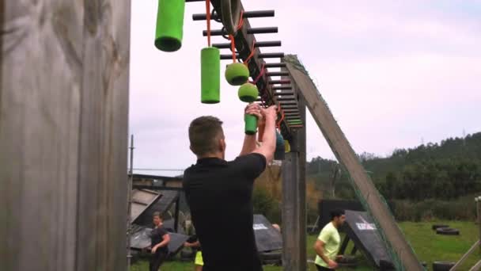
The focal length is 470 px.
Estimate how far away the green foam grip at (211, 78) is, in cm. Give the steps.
Endpoints: (210, 46), (210, 104)
Actual size: about 23.2 cm
Apparent size = 104 - 46 = 58 px
Distance from the camera = focal length * actual size / apparent size = 470 * 23.2 / 58 = 188.0 cm
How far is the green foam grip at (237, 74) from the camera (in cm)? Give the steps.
Endpoints: (224, 74), (249, 74)
Actual size: about 12.5 cm
Apparent size = 249 - 224 = 25 px
Distance from the camera = focal length * actual size / apparent size = 470 * 12.5 / 25 = 235.0 cm
